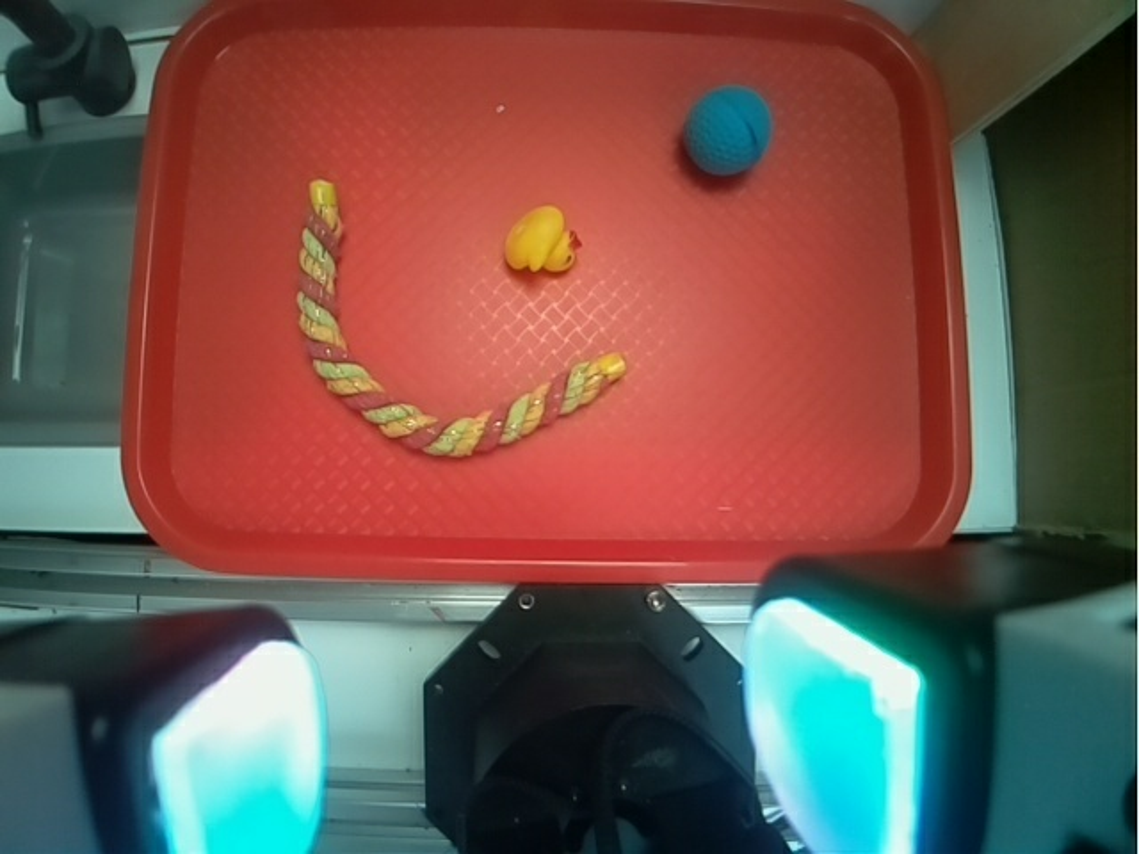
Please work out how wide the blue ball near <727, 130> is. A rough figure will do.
Roughly 4 cm
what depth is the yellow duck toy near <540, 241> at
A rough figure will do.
Roughly 27 cm
